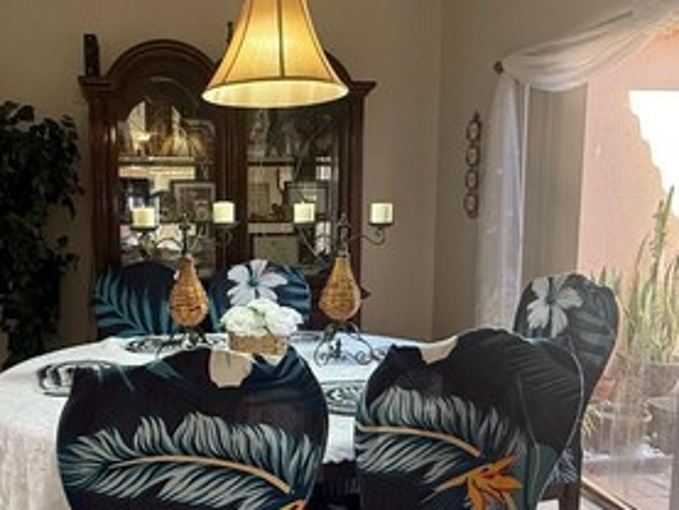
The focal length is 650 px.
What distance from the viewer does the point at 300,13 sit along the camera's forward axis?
1.77 m

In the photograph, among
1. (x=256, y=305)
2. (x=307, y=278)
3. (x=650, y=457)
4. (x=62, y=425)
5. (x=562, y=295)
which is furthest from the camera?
(x=307, y=278)

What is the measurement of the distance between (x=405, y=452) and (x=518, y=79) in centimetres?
238

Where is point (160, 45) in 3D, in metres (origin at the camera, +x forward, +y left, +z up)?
(3.10, 0.89, 1.01)

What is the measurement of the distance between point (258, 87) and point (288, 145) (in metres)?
1.55

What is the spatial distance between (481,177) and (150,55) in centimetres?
172

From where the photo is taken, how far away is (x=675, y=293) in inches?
102

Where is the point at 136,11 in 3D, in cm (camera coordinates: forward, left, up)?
(335, 109, 127)

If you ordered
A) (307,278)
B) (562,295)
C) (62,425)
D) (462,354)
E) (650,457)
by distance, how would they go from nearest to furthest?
(62,425) → (462,354) → (562,295) → (650,457) → (307,278)

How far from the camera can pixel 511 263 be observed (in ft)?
10.5

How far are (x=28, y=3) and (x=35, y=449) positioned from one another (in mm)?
2743

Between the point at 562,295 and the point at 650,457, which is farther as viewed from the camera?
the point at 650,457

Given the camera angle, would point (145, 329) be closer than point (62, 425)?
No

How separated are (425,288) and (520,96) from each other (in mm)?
1239

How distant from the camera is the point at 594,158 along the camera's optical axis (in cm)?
299

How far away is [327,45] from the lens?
12.3ft

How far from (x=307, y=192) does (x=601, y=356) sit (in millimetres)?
1804

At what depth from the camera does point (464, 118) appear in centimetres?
370

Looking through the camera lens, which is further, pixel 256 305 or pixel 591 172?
pixel 591 172

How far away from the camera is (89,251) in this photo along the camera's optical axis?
11.0 feet

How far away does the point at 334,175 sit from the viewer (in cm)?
349

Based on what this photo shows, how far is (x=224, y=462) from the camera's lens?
3.27ft

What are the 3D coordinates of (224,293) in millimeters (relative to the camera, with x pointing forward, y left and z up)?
(2673, 502, -162)
